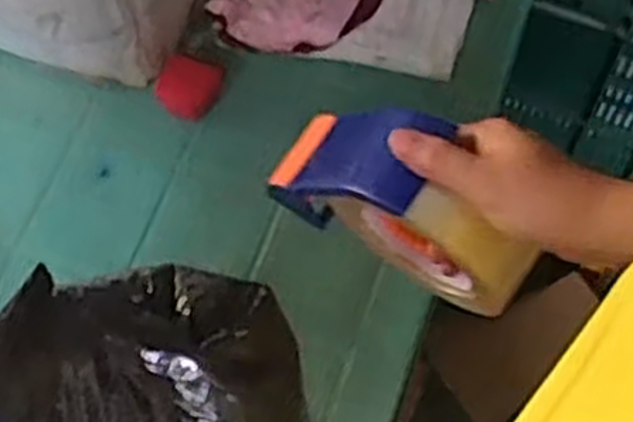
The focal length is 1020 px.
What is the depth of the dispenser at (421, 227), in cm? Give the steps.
Endpoints: (305, 127), (537, 263)
True span ≈ 15.6 cm
Span in pixels = √((537 - 305)² + (263 - 127)²) = 269 px
Depth = focal length × true span / span in pixels = 1020 × 15.6 / 269 = 59.2 cm
